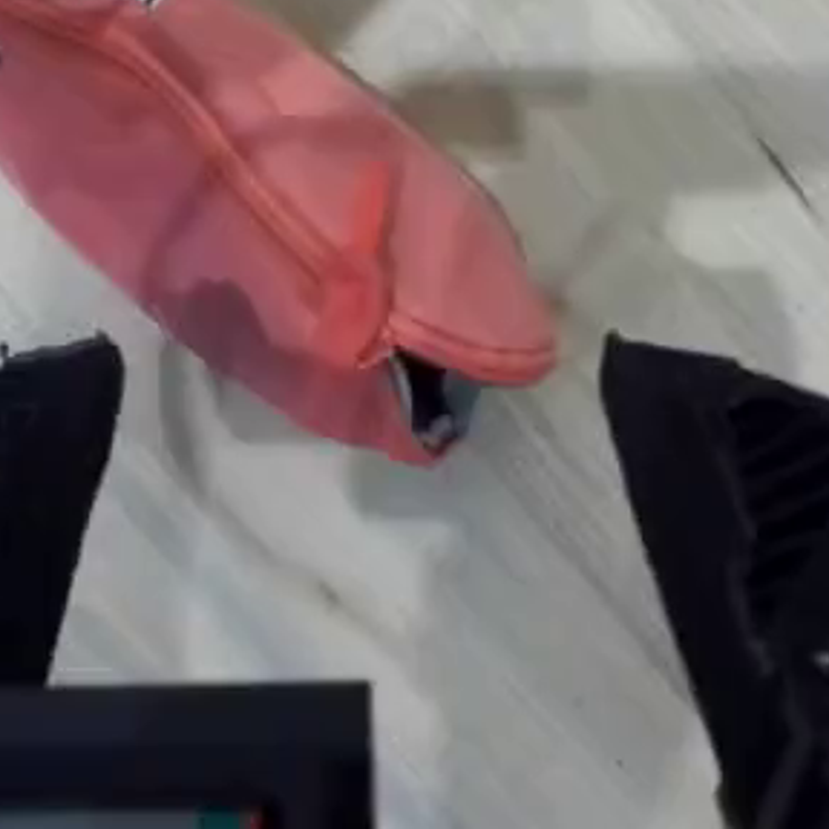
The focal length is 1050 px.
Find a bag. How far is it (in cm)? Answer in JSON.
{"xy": [300, 237], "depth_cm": 26.9}
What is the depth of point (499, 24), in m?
0.338
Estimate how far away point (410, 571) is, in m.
0.373
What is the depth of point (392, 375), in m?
0.274
